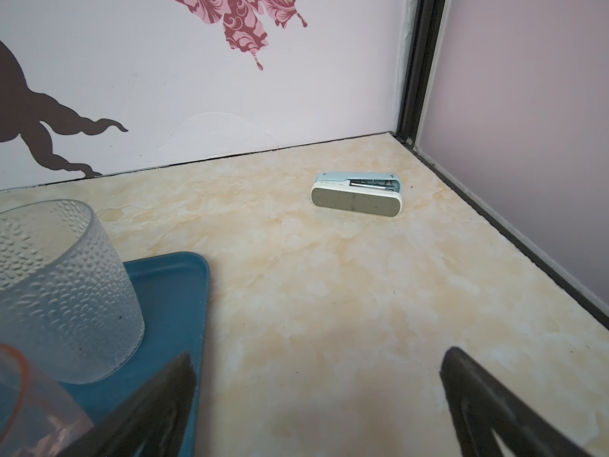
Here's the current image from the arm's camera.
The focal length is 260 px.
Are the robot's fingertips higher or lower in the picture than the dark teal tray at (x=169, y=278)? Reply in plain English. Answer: In the picture, the robot's fingertips appear lower than the dark teal tray at (x=169, y=278).
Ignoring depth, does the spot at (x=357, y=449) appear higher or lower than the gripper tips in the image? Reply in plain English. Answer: In the image, the spot at (x=357, y=449) appears lower than the gripper tips.
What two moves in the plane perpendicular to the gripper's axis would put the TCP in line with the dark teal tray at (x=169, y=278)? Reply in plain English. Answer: Aligning the claw with the dark teal tray at (x=169, y=278) in the gripper frame takes 14.6 centimetres to the left and 6.9 centimetres down.
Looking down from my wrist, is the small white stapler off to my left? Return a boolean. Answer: False
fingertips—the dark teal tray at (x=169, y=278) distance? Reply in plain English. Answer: The separation between the fingertips and the dark teal tray measures 20.9 centimetres.
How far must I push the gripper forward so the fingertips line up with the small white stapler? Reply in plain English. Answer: Ignoring sideways offset, the small white stapler is ahead of the fingertips along the tool axis by 21.6 centimetres.
